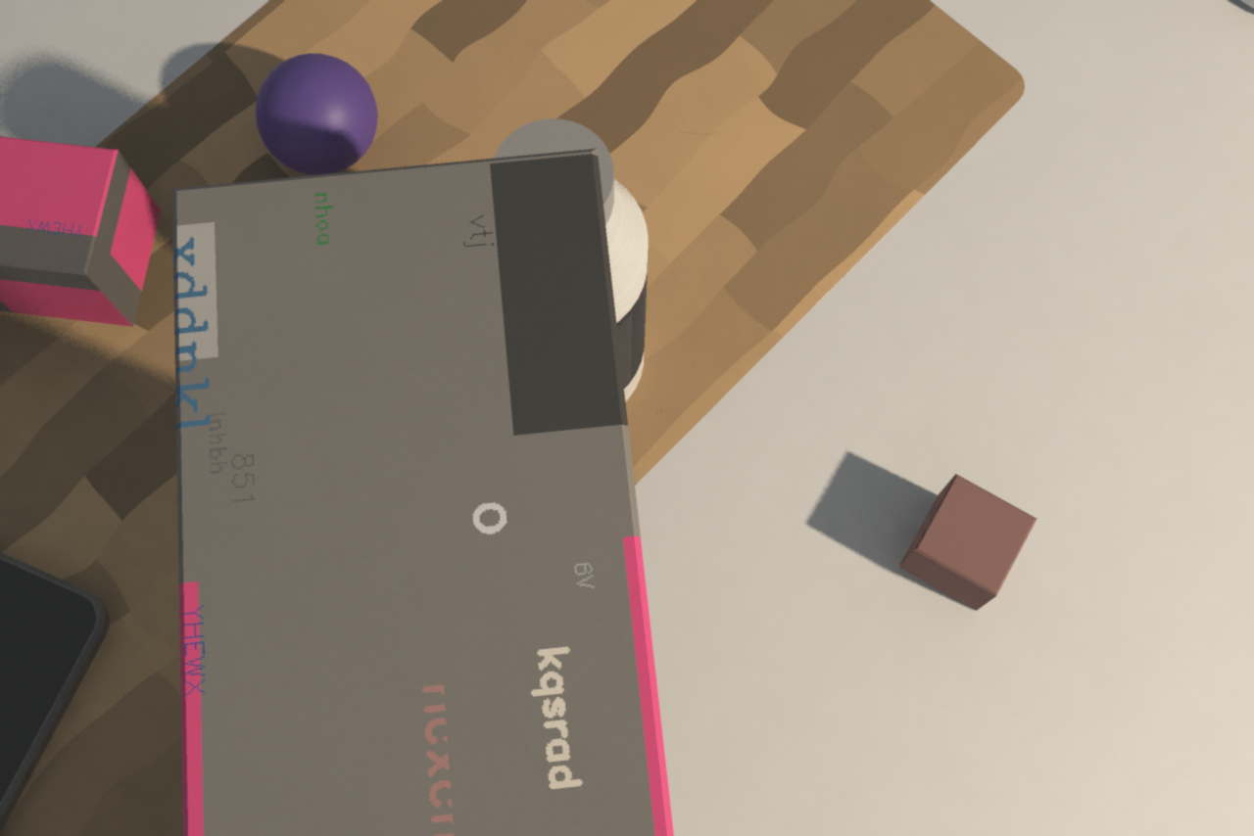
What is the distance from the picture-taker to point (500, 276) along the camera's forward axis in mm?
187

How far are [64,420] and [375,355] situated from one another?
33.0 centimetres

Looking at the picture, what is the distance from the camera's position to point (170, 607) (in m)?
0.46

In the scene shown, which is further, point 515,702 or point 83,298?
point 83,298

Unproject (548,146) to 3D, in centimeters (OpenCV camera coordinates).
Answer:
(-1.9, -6.6, 35.9)

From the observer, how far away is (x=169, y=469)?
472 millimetres

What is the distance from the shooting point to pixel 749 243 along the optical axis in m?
0.50

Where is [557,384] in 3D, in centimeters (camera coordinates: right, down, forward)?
(-0.9, -0.4, 18.3)

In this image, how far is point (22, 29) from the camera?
520 millimetres

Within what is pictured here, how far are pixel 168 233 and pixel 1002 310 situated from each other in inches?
11.10

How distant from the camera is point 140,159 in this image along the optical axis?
1.655 feet

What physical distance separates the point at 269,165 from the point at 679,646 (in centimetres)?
21.6

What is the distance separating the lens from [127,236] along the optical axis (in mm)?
472

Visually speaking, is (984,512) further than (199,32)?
No

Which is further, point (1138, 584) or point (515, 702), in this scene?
point (1138, 584)

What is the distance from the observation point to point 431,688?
17.2cm

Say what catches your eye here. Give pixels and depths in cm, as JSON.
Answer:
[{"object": "ball", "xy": [316, 114], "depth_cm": 46.8}]

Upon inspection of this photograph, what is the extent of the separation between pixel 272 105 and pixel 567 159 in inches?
12.03
